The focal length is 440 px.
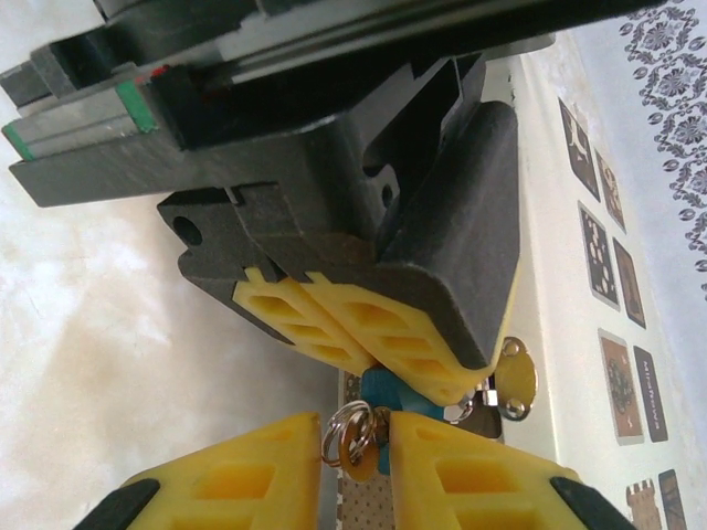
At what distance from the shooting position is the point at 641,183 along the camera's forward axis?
0.517 m

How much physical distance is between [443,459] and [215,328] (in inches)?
5.02

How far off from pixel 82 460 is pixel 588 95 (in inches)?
23.13

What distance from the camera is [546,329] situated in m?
0.120

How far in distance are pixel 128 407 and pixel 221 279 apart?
0.101 m

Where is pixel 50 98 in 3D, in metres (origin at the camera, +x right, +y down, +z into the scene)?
(-0.048, -0.027, 0.067)

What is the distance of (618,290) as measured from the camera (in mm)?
194

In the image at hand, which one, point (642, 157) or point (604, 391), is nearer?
point (604, 391)

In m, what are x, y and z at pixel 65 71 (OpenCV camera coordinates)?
(-0.039, -0.027, 0.059)

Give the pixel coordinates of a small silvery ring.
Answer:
(345, 433)

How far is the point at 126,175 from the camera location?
0.063 metres

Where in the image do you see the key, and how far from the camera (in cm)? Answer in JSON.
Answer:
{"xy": [359, 463], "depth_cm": 9.4}

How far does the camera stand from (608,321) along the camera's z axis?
0.171m

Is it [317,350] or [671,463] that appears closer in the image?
[317,350]

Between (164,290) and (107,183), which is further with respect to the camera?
(164,290)

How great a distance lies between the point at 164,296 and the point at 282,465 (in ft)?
0.388

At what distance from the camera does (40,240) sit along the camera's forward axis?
14.7cm

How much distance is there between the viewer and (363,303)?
0.072 meters

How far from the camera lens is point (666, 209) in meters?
0.500

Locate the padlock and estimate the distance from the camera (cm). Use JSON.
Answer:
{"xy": [383, 390], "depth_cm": 9.8}
